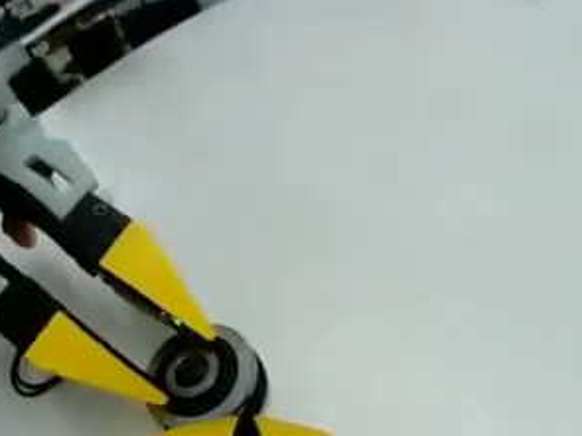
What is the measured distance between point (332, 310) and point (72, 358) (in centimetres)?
9.6

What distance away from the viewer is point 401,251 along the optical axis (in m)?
0.168

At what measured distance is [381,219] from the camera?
0.183 meters

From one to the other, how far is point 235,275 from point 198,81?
0.249 metres

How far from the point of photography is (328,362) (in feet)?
0.467

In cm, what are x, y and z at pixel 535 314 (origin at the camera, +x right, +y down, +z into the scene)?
(8.9, 3.4, 12.9)

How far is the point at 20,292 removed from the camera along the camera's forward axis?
4.75 inches

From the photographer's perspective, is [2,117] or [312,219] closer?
[2,117]

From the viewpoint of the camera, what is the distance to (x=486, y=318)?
0.135 m

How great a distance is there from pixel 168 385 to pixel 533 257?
5.67 inches

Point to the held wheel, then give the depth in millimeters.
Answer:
(208, 375), 130 millimeters

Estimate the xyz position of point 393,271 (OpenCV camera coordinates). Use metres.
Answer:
(0.041, 0.021, 0.162)

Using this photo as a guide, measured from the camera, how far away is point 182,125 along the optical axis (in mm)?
312

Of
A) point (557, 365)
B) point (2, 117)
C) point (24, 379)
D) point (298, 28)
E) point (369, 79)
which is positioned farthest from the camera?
point (298, 28)

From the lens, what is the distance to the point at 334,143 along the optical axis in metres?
0.236

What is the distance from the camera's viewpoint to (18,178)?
13.6cm

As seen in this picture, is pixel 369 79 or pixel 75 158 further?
pixel 369 79

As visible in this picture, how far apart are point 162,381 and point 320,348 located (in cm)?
5.7
